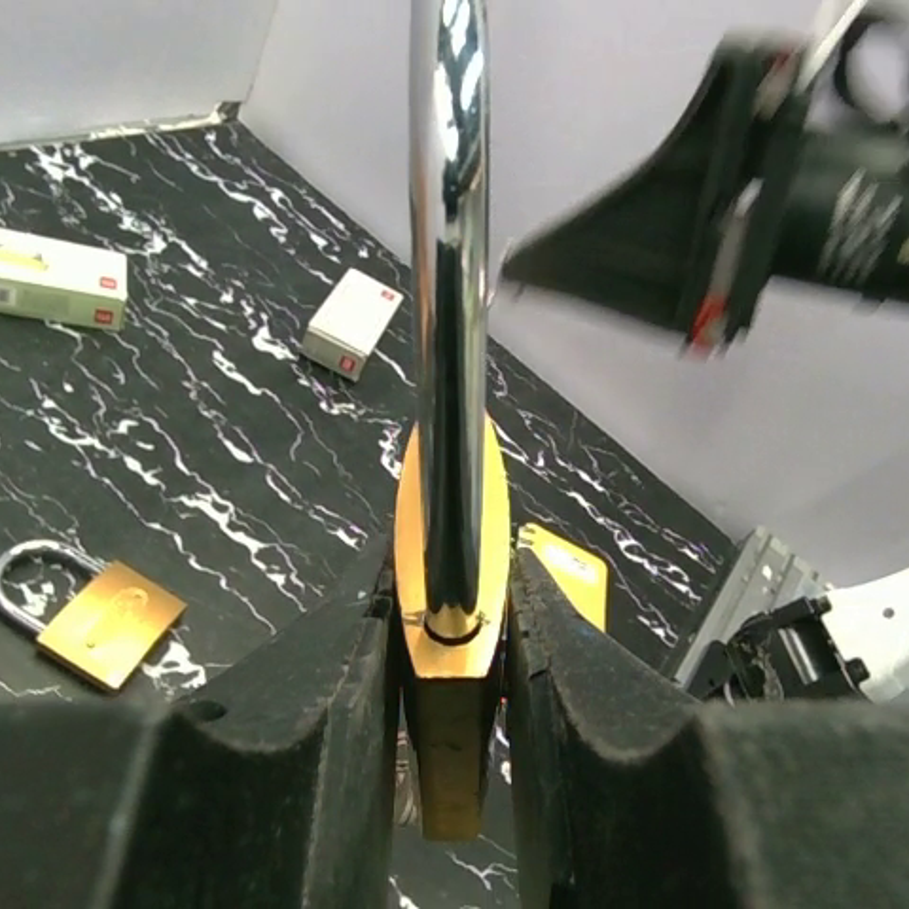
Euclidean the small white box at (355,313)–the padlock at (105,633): 36.3 cm
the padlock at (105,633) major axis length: 10.2 cm
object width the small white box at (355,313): 5.7 cm
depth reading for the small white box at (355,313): 71.3 cm
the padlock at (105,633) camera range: 44.6 cm
